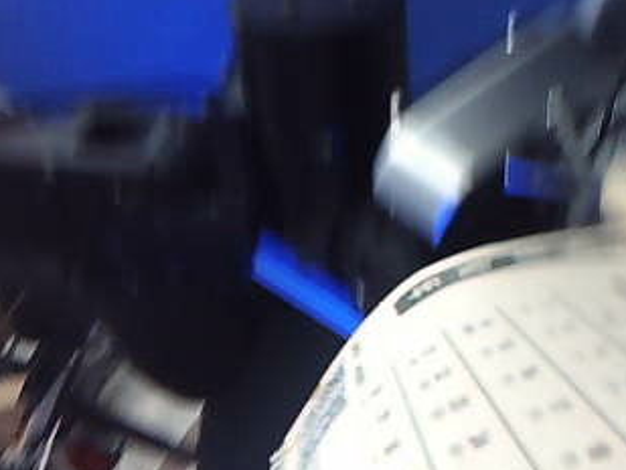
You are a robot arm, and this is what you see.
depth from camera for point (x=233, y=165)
Roughly 340mm.
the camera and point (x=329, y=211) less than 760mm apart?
yes
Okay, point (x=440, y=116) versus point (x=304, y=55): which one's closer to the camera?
Point (x=440, y=116) is in front.
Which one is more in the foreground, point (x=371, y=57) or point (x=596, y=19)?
Point (x=371, y=57) is closer.
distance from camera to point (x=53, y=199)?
Roughly 357mm.
